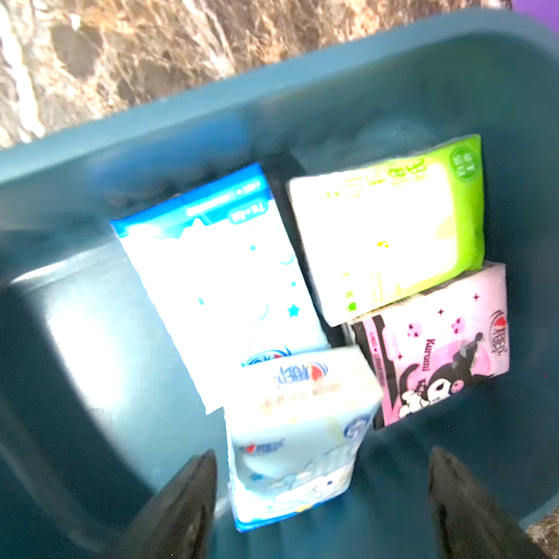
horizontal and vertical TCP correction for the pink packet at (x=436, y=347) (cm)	right by 4.8, up by 0.8
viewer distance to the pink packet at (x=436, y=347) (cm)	13.0
